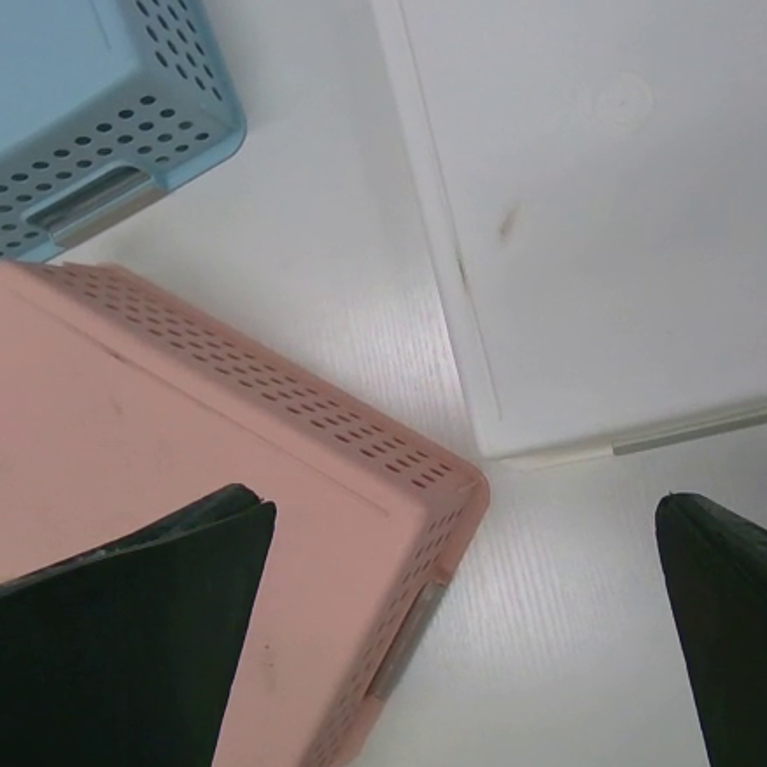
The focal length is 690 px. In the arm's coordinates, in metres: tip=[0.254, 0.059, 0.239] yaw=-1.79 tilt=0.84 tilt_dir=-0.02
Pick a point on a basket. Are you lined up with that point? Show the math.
Basket: at (65, 112)
Where the gripper would land if it went straight down: (540, 440)
Gap right in the picture ≈ -0.240 m
Gap up in the picture ≈ 0.158 m
Picture right, in the arm's axes = (cos(yaw), sin(yaw)) = (cos(-1.79), sin(-1.79)) = (-0.217, -0.976)
Picture up, in the arm's axes = (-sin(yaw), cos(yaw)) = (0.976, -0.217)
Move = gap right × picture right + gap up × picture up = -0.240 × (-0.217, -0.976) + 0.158 × (0.976, -0.217) = (0.206, 0.200) m
Target = tip + move = (0.254, 0.059) + (0.206, 0.200) = (0.460, 0.259) m
Distance to move = √(0.206² + 0.200²) = 0.287 m
Lined up (within 0.02 m)? 0.287 ≥ 0.02, so no
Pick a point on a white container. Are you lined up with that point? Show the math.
White container: at (661, 193)
Where the gripper would land if it went straight down: (540, 440)
Gap right in the picture ≈ 0.049 m
Gap up in the picture ≈ 0.103 m
Picture right, in the arm's axes = (cos(yaw), sin(yaw)) = (cos(-1.79), sin(-1.79)) = (-0.217, -0.976)
Picture up, in the arm's axes = (-sin(yaw), cos(yaw)) = (0.976, -0.217)
Move = gap right × picture right + gap up × picture up = 0.049 × (-0.217, -0.976) + 0.103 × (0.976, -0.217) = (0.090, -0.070) m
Target = tip + move = (0.254, 0.059) + (0.090, -0.070) = (0.344, -0.011) m
Distance to move = √(0.090² + (-0.070)²) = 0.114 m
Lined up (within 0.02 m)? 0.114 ≥ 0.02, so no
